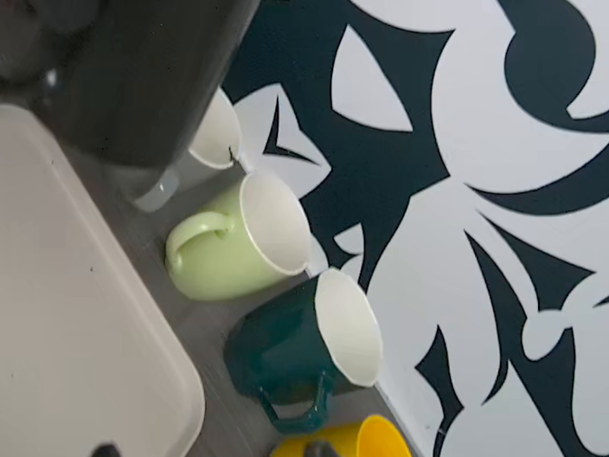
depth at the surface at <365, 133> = 62.2 cm.
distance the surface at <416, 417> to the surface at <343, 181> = 27.9 cm.
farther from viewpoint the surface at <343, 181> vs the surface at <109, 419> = The surface at <343, 181>.
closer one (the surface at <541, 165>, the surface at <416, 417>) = The surface at <541, 165>.
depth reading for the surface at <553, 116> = 55.9 cm.
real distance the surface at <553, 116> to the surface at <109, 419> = 44.8 cm.
